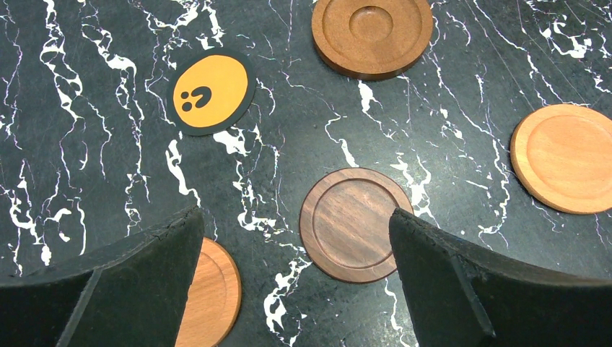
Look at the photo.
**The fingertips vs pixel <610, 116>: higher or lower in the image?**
lower

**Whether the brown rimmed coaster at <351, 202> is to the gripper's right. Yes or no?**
yes

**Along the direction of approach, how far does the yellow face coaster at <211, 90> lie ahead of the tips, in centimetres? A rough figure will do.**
16 centimetres

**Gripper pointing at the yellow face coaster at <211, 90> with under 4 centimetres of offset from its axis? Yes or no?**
no

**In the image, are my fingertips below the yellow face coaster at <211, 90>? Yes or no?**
yes

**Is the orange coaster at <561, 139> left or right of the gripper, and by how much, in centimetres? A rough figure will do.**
right: 21 centimetres

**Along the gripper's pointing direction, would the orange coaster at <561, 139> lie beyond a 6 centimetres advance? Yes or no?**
yes

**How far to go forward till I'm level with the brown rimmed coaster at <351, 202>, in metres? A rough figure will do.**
0.06 metres

